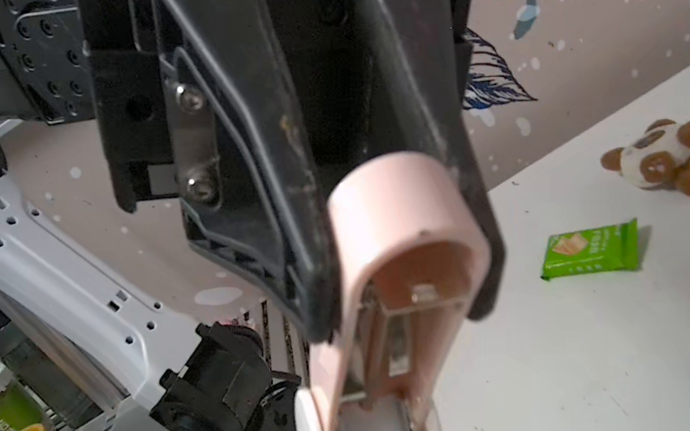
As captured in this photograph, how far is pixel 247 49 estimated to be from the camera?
10.3 cm

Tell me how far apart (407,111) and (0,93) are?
236 mm

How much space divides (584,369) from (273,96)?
0.394m

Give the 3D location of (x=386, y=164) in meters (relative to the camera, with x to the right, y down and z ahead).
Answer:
(0.006, -0.006, 0.078)

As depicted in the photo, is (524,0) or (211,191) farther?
(524,0)

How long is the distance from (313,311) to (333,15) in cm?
8.0

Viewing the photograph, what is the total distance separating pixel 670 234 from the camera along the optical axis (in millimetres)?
477

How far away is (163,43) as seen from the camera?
0.121 metres

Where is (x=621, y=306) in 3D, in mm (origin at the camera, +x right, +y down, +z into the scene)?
(226, 71, 442)

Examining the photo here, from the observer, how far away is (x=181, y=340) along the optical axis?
1.355 feet

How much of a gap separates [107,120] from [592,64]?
73.4cm

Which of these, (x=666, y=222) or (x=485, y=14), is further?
(x=485, y=14)

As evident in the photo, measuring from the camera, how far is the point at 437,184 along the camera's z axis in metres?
0.077

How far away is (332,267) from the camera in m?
0.078

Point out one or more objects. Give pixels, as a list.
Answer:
- opened stapler (380,425)

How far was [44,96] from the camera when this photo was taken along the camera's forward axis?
0.816 feet

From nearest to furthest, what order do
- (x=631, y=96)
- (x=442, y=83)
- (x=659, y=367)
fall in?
(x=442, y=83) → (x=659, y=367) → (x=631, y=96)

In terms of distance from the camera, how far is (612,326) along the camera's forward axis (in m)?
0.431
